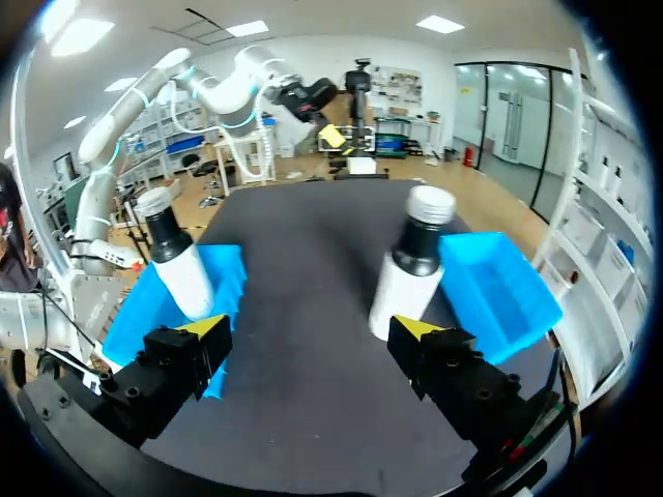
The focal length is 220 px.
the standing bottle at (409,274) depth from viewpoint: 8 in
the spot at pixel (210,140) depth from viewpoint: 142 in
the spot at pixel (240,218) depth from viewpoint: 21 in
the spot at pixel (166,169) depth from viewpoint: 110 in
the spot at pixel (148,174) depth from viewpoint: 139 in
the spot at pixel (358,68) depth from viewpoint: 75 in
